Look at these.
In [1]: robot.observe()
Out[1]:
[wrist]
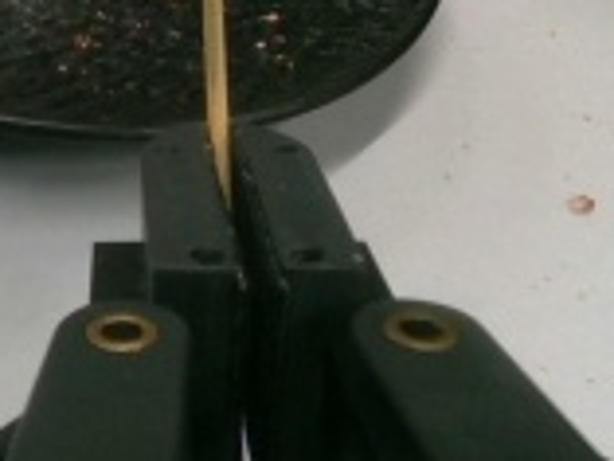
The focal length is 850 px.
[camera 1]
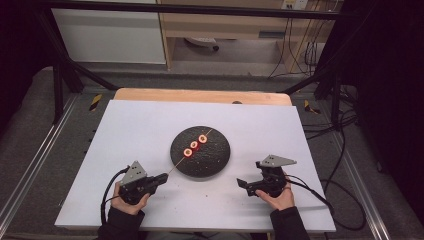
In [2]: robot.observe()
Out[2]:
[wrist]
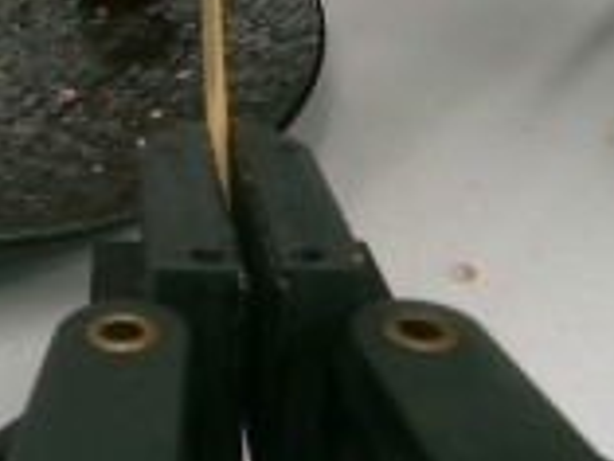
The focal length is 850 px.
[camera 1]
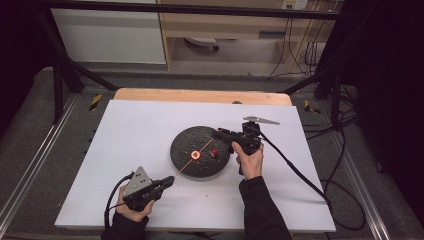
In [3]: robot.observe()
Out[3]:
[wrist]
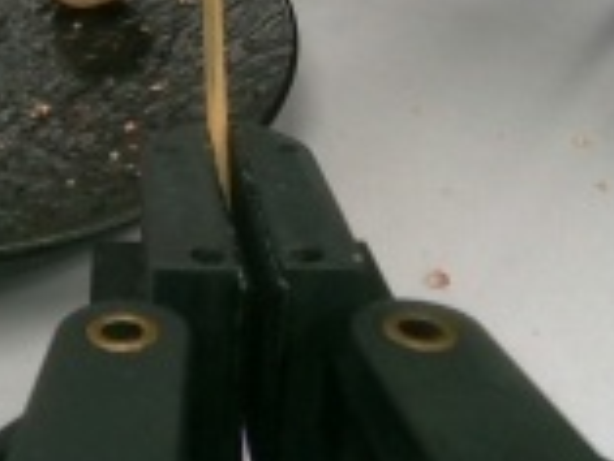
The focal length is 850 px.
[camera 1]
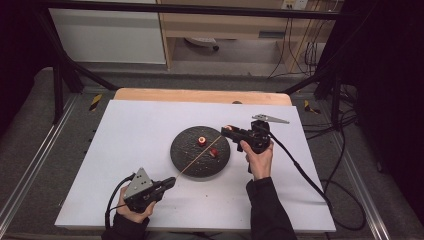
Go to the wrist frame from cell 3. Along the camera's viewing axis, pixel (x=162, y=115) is 232 mm out.
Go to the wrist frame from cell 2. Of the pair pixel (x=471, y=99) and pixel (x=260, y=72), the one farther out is pixel (x=471, y=99).
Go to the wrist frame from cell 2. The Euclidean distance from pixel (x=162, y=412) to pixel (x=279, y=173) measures 40 mm.
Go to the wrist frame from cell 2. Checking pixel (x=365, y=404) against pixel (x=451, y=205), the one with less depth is pixel (x=365, y=404).
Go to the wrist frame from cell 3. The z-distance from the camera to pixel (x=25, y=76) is 239 mm.
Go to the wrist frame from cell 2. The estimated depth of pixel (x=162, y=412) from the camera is 63 mm.
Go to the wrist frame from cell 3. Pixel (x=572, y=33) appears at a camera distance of 324 mm.
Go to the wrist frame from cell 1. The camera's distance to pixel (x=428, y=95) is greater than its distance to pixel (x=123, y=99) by 58 mm.
